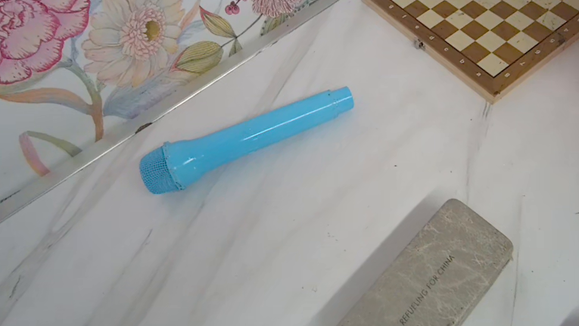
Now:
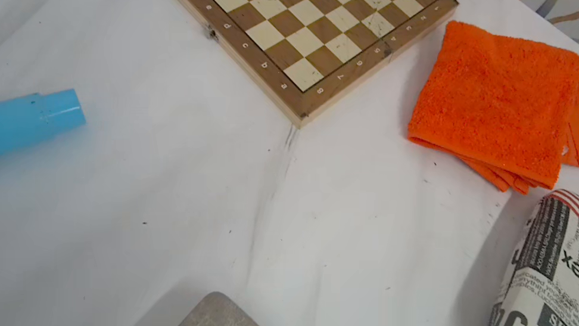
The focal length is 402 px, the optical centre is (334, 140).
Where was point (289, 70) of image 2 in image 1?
[481, 62]
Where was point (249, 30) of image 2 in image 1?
[448, 38]
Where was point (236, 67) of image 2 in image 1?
[440, 65]
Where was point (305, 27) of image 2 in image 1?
[489, 30]
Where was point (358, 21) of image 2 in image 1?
[533, 20]
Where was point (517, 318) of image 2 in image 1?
out of view
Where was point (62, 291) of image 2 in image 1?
[355, 202]
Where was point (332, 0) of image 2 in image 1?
[509, 7]
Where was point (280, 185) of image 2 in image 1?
[482, 142]
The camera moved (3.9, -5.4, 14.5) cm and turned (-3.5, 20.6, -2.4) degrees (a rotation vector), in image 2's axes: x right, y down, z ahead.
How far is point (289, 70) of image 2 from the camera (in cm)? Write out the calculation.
Match in image 1: (481, 62)
Lens distortion: small
Corrected for the turn = (481, 62) rotated by (3.5, -20.6, 2.4) degrees = (335, 45)
Shift in x = 335 - 289 = 46 px
Pixels from centre = 335 - 334 = 1 px
Depth = (focal length * move right - pixels from centre * move ahead) / shift = (402 * 3.9 - 1 * 14.5) / 46 = (1567.8 - 14.5) / 46 = 1553.3 / 46 = 33.8 cm
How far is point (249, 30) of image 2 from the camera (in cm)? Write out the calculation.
Match in image 1: (448, 38)
Lens distortion: small, but non-square pixels can throw off triangulation
Estimated depth ~ 35.5 cm
